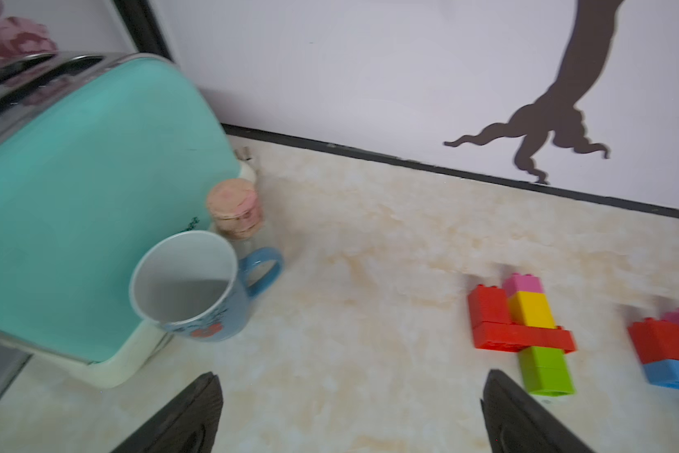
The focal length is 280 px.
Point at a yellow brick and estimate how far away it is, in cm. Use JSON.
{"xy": [528, 306], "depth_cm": 31.3}
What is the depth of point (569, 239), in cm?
40.3
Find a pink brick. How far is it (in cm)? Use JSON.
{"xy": [520, 282], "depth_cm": 32.8}
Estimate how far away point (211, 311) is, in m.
0.215
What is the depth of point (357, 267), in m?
0.361
